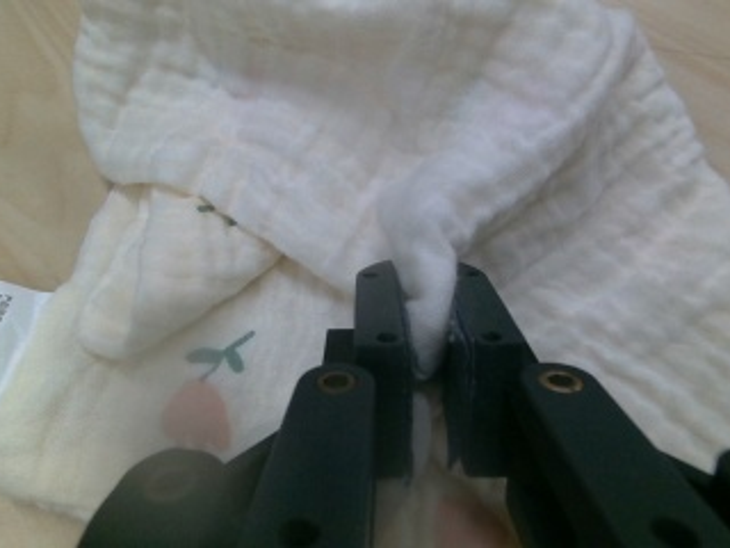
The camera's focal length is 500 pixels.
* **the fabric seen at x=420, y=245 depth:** 4 inches
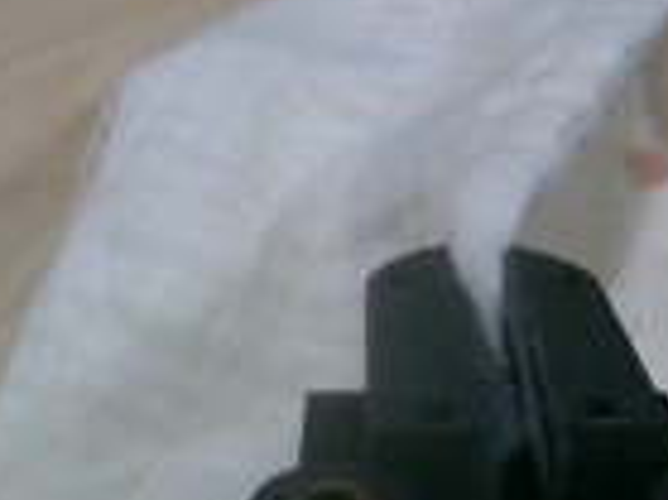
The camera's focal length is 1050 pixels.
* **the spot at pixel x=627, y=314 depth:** 9 inches
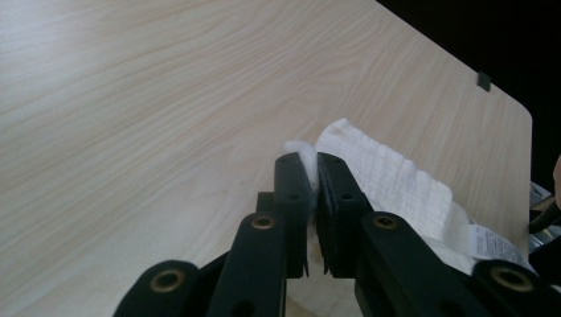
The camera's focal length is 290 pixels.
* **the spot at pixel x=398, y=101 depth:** 13 inches
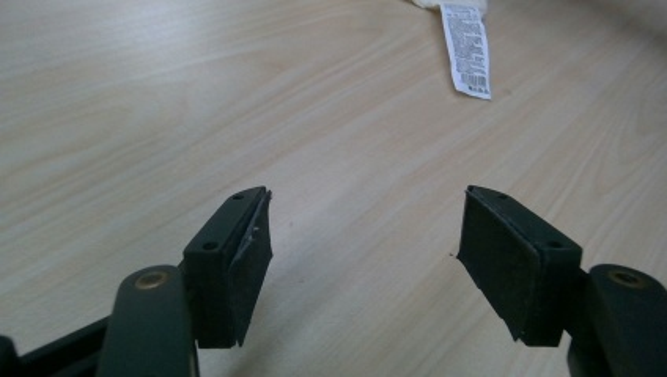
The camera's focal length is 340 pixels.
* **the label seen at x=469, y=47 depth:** 9 inches
